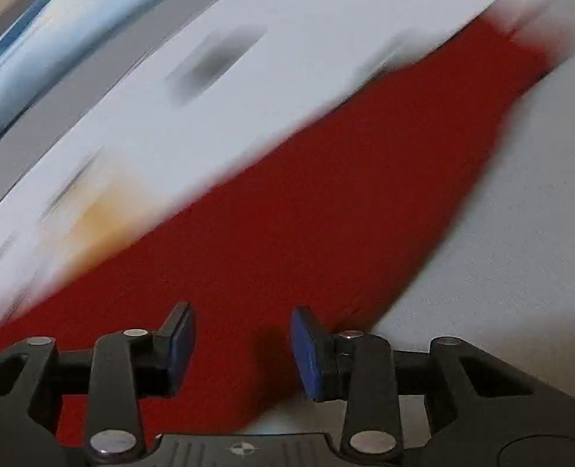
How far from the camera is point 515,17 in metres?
0.284

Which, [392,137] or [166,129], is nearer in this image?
[392,137]

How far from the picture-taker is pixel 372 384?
0.078 m

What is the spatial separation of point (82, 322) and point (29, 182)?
0.214 m

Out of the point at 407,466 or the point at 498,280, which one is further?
the point at 498,280

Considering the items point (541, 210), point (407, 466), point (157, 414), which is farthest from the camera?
point (541, 210)

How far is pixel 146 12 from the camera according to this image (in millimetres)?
482

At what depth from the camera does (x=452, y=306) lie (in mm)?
202

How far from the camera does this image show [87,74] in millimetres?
445

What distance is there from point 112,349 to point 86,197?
0.905 feet

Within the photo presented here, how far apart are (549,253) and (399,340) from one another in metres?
0.090

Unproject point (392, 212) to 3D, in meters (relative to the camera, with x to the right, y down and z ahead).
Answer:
(0.057, -0.011, 0.236)

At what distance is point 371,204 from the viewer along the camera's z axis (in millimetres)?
243

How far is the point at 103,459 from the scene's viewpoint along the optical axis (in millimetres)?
53

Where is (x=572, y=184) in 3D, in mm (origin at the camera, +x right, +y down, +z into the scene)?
(161, -25, 209)

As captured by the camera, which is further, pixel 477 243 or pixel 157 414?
pixel 477 243

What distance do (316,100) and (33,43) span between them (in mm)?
421

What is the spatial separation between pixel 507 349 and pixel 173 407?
15.4 cm

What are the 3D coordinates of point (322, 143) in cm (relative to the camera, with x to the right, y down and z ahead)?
(2.3, -5.7, 27.7)

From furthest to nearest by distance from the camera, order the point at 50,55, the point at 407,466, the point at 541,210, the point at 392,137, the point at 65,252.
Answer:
the point at 50,55, the point at 65,252, the point at 392,137, the point at 541,210, the point at 407,466

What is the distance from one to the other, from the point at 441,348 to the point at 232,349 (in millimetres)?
126

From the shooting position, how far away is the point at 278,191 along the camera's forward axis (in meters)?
0.266

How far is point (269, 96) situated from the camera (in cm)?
32.0
